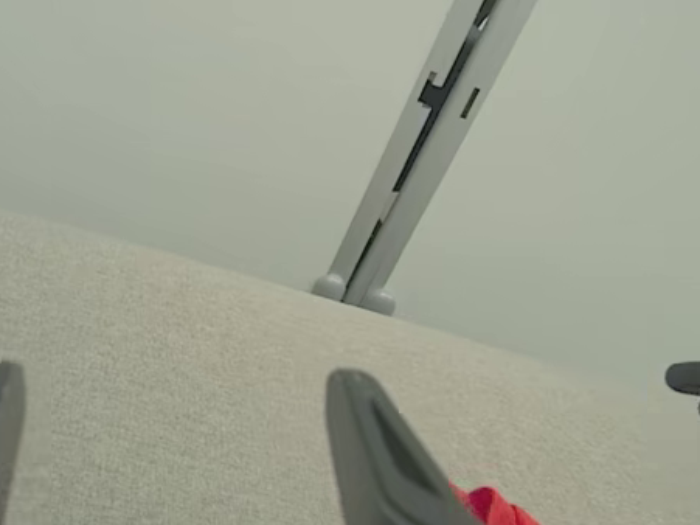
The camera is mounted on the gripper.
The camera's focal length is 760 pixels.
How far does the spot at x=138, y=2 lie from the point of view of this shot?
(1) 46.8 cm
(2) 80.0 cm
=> (2)
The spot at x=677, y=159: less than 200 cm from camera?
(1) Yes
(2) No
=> (1)
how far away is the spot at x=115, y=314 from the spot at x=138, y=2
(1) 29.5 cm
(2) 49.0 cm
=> (2)
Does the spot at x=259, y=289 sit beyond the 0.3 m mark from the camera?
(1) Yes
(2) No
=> (1)
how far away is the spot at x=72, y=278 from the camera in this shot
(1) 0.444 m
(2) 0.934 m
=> (1)
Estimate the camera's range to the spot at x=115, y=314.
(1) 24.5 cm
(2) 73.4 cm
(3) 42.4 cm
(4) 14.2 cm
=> (3)
